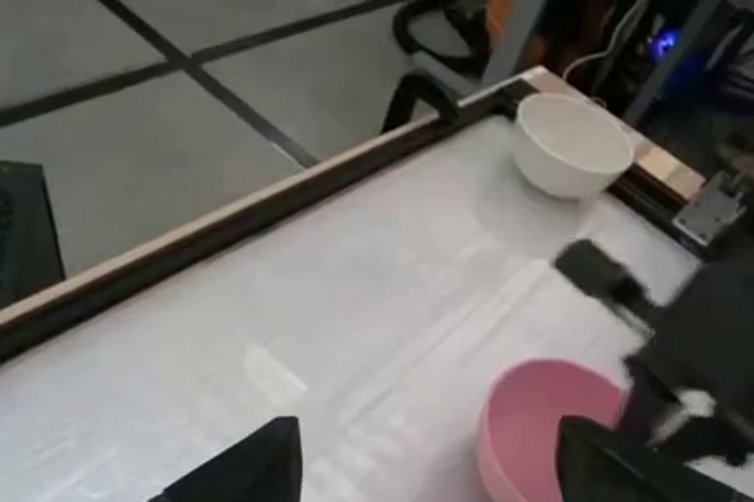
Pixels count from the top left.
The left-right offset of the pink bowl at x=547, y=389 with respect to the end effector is 14 centimetres right.
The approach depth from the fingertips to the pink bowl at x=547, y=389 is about 37 centimetres.
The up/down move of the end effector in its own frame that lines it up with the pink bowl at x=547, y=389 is 16 centimetres down.
